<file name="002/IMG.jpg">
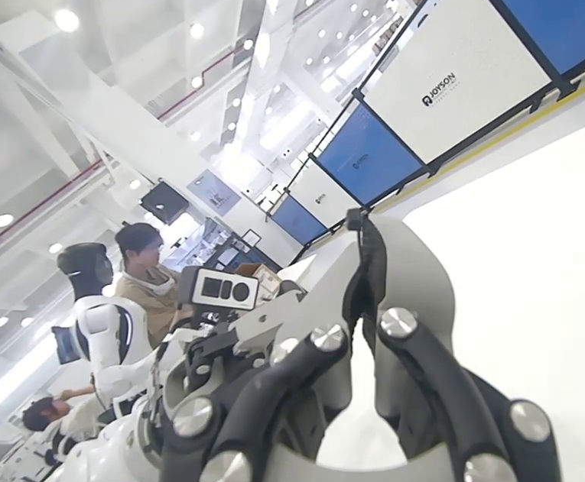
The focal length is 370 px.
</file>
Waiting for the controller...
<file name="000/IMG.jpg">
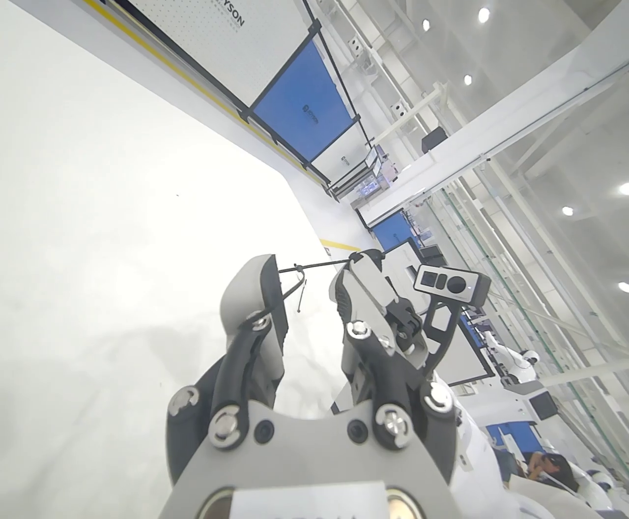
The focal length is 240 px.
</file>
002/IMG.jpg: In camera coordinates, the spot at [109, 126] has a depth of 547 cm.
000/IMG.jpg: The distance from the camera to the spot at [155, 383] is 18 cm.
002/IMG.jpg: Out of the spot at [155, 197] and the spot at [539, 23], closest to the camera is the spot at [539, 23].
